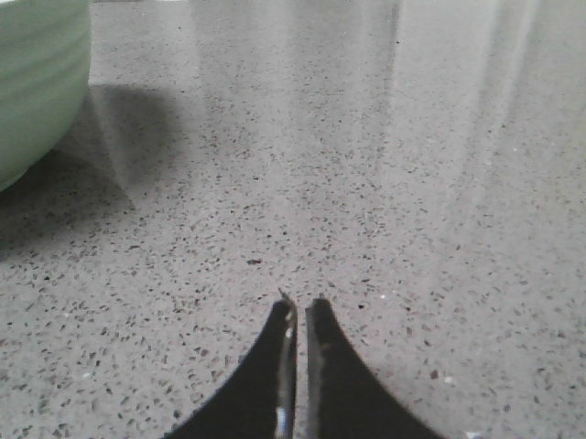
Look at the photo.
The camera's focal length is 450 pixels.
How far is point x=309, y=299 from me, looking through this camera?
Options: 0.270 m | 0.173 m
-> 0.173 m
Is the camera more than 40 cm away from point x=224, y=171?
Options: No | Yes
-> No
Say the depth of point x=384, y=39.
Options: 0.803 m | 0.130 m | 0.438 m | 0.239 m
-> 0.438 m
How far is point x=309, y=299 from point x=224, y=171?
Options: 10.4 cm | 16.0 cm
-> 10.4 cm
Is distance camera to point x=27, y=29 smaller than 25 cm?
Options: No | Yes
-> Yes
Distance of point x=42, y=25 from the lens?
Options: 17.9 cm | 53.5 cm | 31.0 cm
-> 17.9 cm
